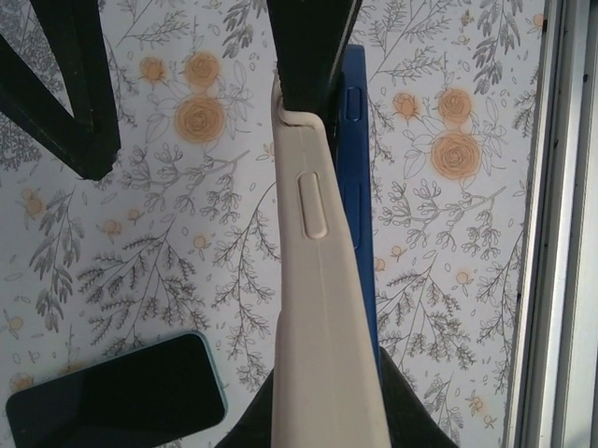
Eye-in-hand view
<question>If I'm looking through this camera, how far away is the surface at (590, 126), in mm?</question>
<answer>306 millimetres, roughly.</answer>
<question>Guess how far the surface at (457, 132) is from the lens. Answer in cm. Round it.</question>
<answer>Estimated at 31 centimetres.</answer>
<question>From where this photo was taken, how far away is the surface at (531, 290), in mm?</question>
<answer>The depth is 301 millimetres.</answer>
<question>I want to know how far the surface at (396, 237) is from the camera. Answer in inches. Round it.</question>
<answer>12 inches.</answer>
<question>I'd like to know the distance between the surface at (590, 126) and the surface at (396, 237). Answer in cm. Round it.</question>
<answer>Around 18 centimetres, point to point.</answer>
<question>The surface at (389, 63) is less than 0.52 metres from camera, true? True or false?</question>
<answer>True</answer>
